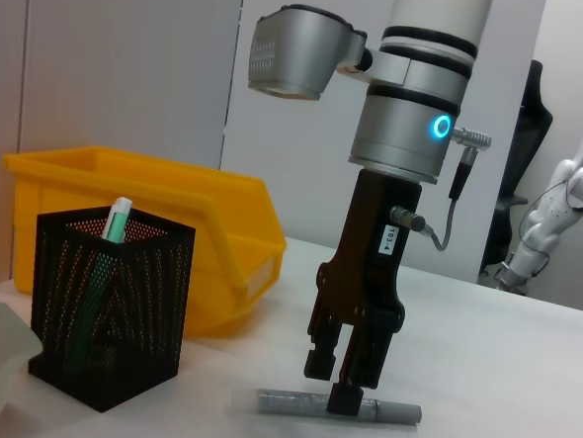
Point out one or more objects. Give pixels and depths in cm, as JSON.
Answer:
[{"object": "green art knife", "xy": [112, 225], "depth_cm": 39.0}, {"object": "grey glue stick", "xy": [296, 403], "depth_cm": 40.0}]

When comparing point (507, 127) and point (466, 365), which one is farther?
point (507, 127)

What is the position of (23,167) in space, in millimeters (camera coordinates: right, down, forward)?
(-216, -41, 488)

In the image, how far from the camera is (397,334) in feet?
1.889

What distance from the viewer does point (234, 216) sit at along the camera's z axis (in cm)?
58.9

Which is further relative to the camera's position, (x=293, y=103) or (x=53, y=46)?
(x=293, y=103)

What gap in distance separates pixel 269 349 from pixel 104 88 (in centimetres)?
32.4

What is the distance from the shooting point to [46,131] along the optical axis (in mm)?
560

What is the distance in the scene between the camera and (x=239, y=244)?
1.935ft

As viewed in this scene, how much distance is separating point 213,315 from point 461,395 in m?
0.204

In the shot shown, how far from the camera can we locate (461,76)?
0.329 m

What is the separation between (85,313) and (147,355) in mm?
53

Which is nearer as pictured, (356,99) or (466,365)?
(466,365)

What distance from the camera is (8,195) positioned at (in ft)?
1.749

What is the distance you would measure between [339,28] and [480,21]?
81 millimetres

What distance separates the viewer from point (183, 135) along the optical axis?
79.3 centimetres

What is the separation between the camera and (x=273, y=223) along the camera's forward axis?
58.5cm

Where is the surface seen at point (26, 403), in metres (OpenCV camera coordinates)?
(-0.162, 0.113, 0.369)
